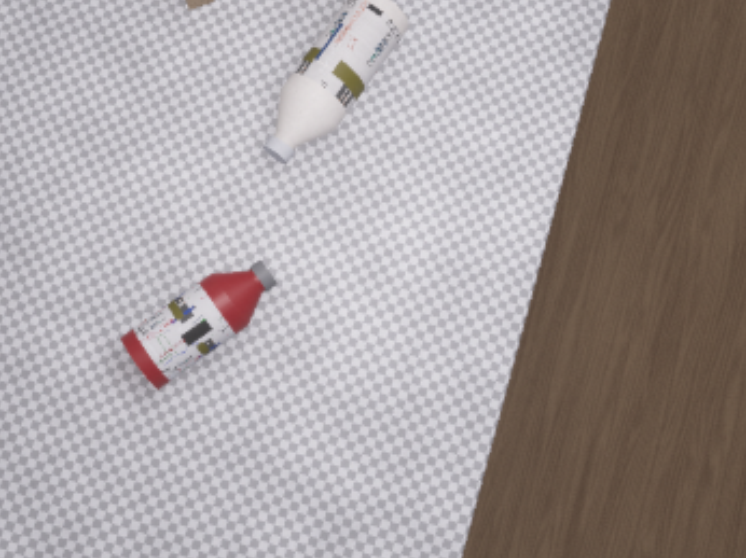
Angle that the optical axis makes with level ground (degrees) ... 81°
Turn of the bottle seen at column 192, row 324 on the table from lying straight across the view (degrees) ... 36°
